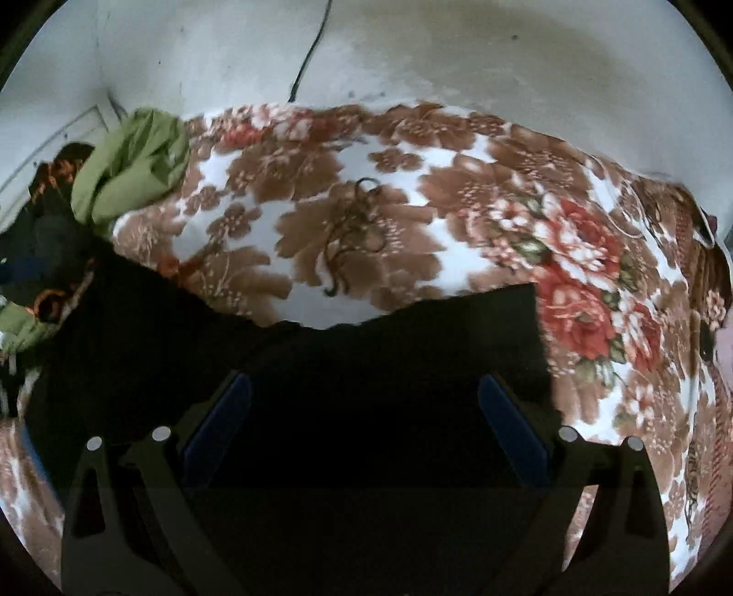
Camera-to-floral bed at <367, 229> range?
The photo places the floral bed at <367, 229> at a depth of 35.3 centimetres.
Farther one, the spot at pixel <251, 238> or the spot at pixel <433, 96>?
Given the spot at pixel <251, 238> and the spot at pixel <433, 96>, the farther one from the lens is the spot at pixel <433, 96>.
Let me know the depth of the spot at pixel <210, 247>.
The spot at pixel <210, 247> lies at roughly 32.4 centimetres from the camera.
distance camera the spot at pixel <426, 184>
The distance between the lens and the spot at pixel <426, 184> is 39.0 centimetres.
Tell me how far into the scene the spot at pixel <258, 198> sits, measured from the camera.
The camera's distance to the spot at pixel <258, 198> comes out to 38.0 centimetres.
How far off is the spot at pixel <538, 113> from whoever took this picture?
The distance from the camera to the spot at pixel <538, 113> is 39.2 centimetres.
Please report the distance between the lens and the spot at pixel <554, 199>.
The spot at pixel <554, 199> appears at a camera distance of 36.9 centimetres.
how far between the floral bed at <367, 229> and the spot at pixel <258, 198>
The distance separating the floral bed at <367, 229> and the spot at pixel <258, 198> is roughly 17.5 centimetres.
